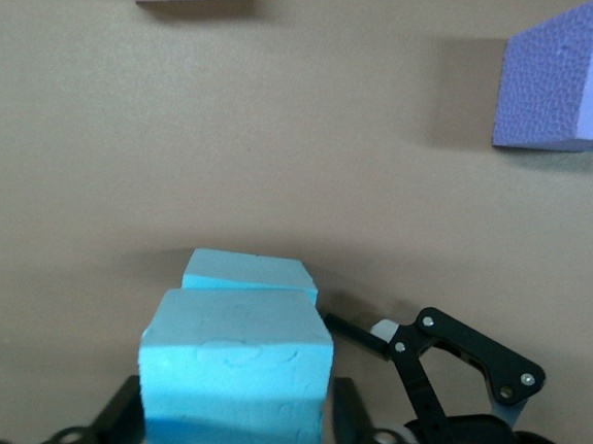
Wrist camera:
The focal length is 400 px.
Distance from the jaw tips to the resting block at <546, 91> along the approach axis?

0.033 metres

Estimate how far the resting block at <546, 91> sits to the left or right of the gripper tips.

right: 0.142 metres

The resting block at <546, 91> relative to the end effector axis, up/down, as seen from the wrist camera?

up: 0.131 metres

